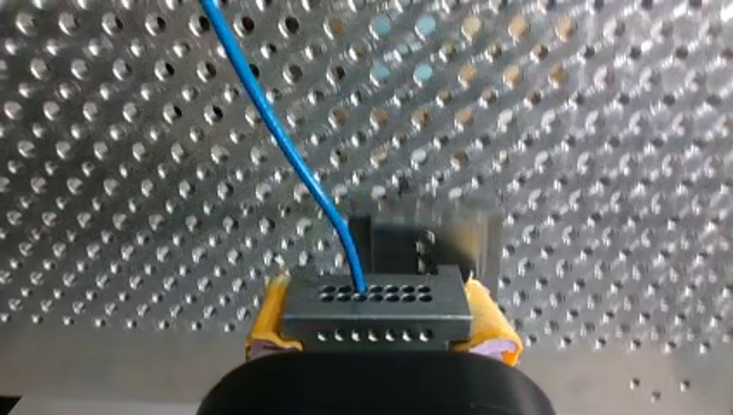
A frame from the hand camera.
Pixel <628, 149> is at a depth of 9.9 in.
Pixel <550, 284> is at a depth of 11.5 in.
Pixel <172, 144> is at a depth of 10.4 in.
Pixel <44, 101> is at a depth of 10.1 in.
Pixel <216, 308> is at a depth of 12.4 in.
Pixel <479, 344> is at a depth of 4.9 in.
